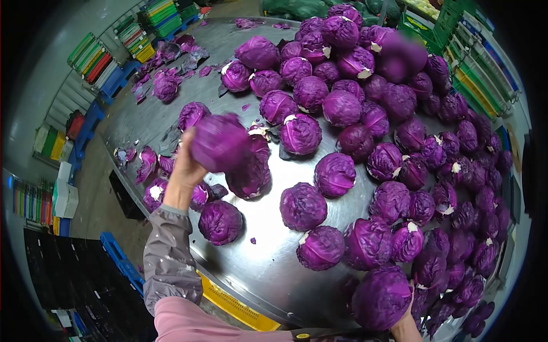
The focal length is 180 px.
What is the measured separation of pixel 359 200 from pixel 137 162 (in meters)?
0.80

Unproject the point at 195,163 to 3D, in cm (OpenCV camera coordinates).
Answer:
(-13.8, -2.2, 31.0)

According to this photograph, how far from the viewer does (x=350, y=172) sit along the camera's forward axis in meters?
0.36

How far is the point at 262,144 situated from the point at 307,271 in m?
0.36

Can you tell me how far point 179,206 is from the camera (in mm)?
298

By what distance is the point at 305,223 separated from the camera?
0.35 m

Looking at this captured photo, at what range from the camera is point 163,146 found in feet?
1.82

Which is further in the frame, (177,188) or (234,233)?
(234,233)

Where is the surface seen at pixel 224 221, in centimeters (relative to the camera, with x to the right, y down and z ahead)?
(-9.5, 10.1, 36.6)

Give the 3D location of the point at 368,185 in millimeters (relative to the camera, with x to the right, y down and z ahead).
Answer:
(284, 30, 440)

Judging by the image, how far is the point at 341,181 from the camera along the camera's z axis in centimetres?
37.8

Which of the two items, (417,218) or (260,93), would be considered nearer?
(417,218)

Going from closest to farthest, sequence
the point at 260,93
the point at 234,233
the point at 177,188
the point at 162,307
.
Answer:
the point at 162,307 < the point at 177,188 < the point at 234,233 < the point at 260,93

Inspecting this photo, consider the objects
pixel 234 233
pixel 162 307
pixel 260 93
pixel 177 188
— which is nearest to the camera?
pixel 162 307

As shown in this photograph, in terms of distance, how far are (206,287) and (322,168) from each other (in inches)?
39.37

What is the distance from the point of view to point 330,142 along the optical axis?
48.7 centimetres

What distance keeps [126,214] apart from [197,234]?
1.51 m

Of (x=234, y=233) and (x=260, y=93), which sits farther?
(x=260, y=93)

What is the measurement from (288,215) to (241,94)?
0.46 metres

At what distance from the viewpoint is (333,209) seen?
0.43m

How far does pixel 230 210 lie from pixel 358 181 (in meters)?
0.35

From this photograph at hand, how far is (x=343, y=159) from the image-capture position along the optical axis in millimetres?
377

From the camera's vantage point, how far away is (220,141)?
25.7 cm
